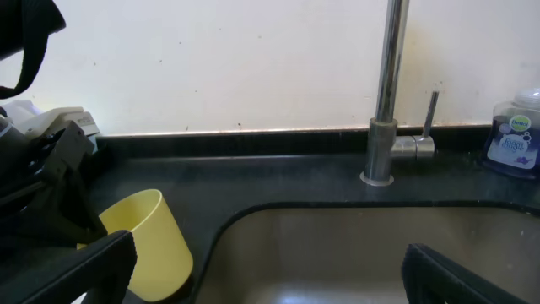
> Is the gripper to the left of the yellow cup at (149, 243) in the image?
No
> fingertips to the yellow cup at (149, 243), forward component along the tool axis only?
93 mm
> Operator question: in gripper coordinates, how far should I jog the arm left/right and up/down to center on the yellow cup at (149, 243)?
Left by 100 mm and down by 95 mm
